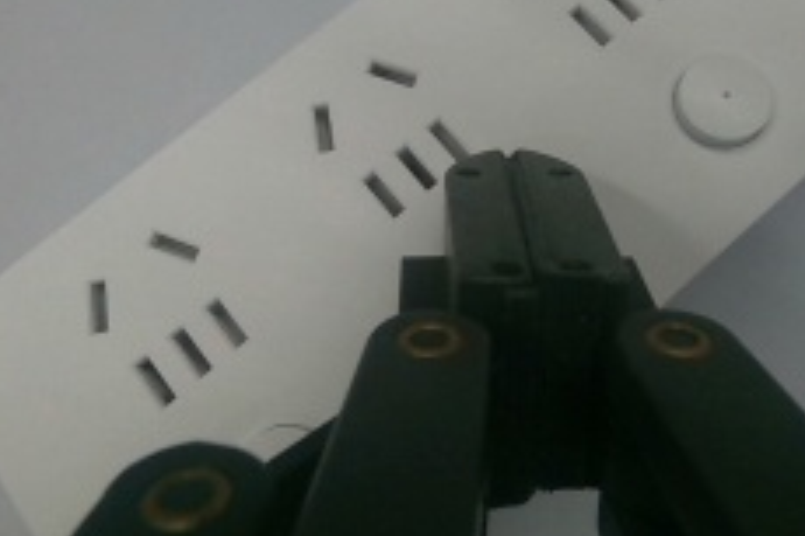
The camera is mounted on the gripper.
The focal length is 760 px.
Input: If a tool sweeps the power strip leftward in the camera image, does the power strip get closer to the round button at pixel (722, 103)?
Output: no
Input: Which image half, right or left, should the arm drop a lid in so it shares a side with the power strip?
Output: right
Input: If this image loads line by line from the top down, which of the round button at pixel (722, 103) or the power strip appears on screen first?
Output: the power strip
Input: To drag the round button at pixel (722, 103) toward the middle of the image, which side of it do you hold, right or left?
Output: left
